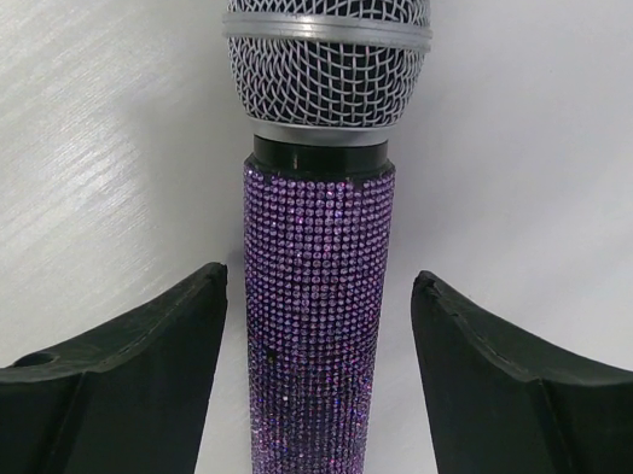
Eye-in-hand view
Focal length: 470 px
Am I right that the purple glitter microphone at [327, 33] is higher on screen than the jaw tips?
Yes.
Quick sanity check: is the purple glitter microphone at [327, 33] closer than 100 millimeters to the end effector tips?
Yes.
